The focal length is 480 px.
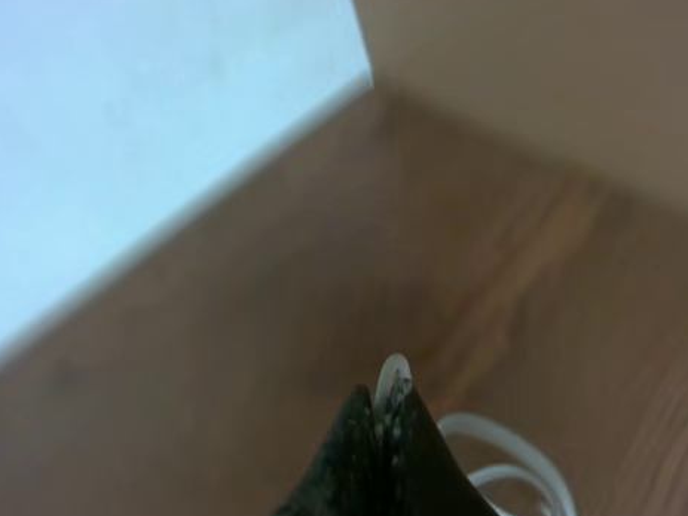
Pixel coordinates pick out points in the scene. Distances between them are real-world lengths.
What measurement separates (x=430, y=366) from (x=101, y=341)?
0.32 metres

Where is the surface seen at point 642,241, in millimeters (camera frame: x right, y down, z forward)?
(247, -13, 383)

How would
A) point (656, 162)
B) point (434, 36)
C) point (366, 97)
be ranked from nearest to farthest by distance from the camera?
point (656, 162)
point (434, 36)
point (366, 97)

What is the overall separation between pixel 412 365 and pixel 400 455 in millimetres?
318

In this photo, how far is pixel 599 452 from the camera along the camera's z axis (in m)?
0.30

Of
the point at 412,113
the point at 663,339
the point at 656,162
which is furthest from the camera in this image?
the point at 412,113

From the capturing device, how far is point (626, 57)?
342 millimetres

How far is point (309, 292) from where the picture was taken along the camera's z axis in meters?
0.45

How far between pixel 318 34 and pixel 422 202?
0.751 ft

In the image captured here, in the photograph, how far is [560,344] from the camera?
352 mm

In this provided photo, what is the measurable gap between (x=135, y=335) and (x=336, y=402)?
21.8 centimetres

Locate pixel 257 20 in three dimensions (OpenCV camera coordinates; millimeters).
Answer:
(-85, -237, 483)

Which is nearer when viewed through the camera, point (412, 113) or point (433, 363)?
point (433, 363)

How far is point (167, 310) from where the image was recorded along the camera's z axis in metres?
0.48

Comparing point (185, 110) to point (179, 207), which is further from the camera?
point (179, 207)

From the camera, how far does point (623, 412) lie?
312 millimetres

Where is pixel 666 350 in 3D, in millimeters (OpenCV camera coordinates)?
(229, 65, 328)

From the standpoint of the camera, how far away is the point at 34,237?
1.467 ft

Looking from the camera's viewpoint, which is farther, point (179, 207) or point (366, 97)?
point (366, 97)

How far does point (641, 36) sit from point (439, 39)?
0.659ft

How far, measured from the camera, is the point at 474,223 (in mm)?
443

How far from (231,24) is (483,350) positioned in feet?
1.25

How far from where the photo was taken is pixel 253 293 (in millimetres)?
462
